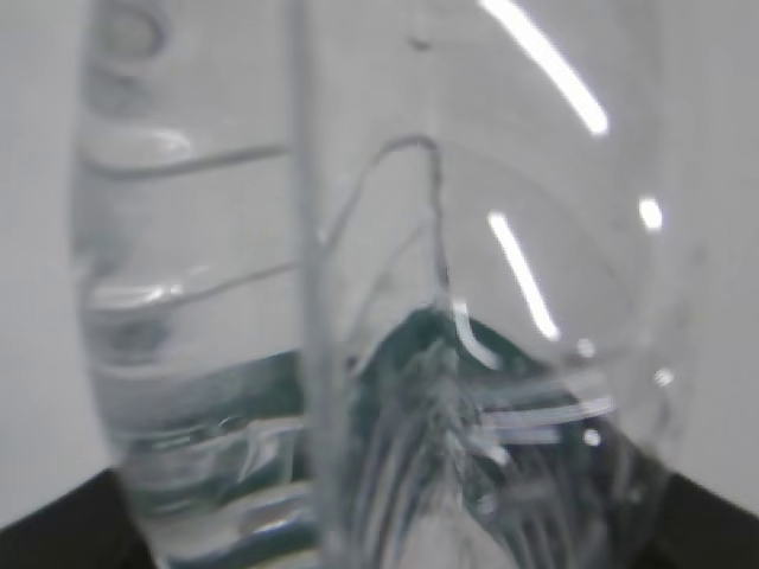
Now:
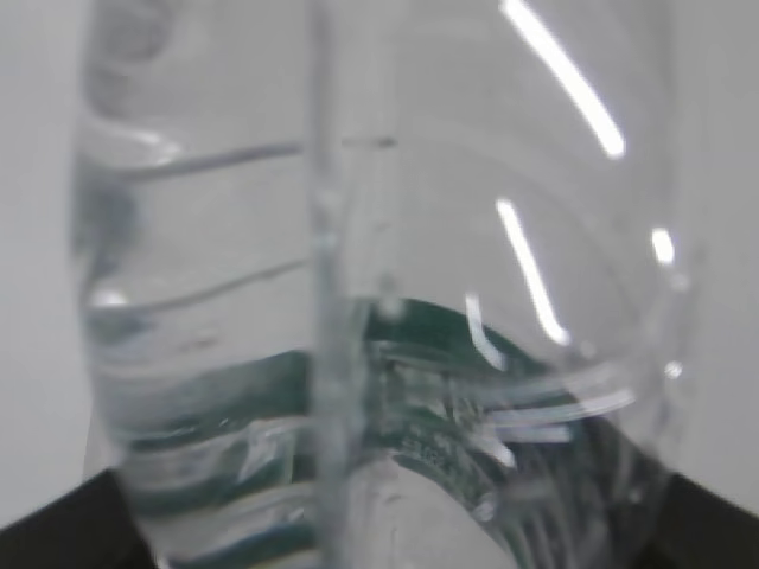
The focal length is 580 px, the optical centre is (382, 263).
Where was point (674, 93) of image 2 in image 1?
out of view
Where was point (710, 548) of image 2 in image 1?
on the gripper
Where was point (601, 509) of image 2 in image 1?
on the gripper
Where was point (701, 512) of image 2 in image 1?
on the gripper
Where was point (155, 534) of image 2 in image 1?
on the gripper
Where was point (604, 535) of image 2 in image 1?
on the gripper
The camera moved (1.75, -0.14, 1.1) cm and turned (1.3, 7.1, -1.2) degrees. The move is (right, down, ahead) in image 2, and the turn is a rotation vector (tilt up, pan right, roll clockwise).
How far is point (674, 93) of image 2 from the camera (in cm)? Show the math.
Same point in image 1: out of view, so can't triangulate
Depth ≈ 36.4 cm
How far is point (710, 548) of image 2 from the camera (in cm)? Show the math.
Same point in image 1: it moves with the camera, so can't triangulate
Depth ≈ 6.1 cm
